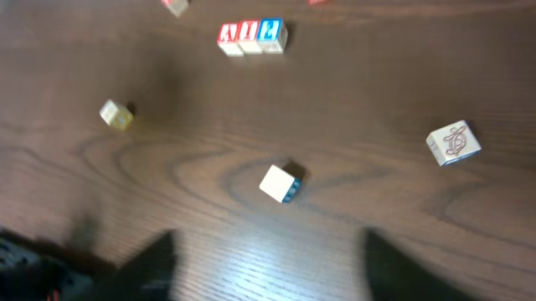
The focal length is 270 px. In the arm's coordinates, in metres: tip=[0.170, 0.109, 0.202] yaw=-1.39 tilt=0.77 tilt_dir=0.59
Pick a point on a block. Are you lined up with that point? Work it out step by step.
Block: pixel (450, 141)
Spot straight below the gripper: (339, 232)
Gap right in the picture ≈ 0.107 m
Gap up in the picture ≈ 0.081 m
Picture right, in the arm's axes = (cos(yaw), sin(yaw)) = (cos(-1.39), sin(-1.39)) = (0.180, -0.984)
Picture up, in the arm's axes = (-sin(yaw), cos(yaw)) = (0.984, 0.180)
Move = gap right * picture right + gap up * picture up = 0.107 * (0.180, -0.984) + 0.081 * (0.984, 0.180) = (0.099, -0.091) m
Target = tip + move = (0.170, 0.109) + (0.099, -0.091) = (0.269, 0.018) m
Distance to move = sqrt(0.099^2 + (-0.091)^2) = 0.134 m
Lined up (within 0.02 m)? 0.134 >= 0.02, so no
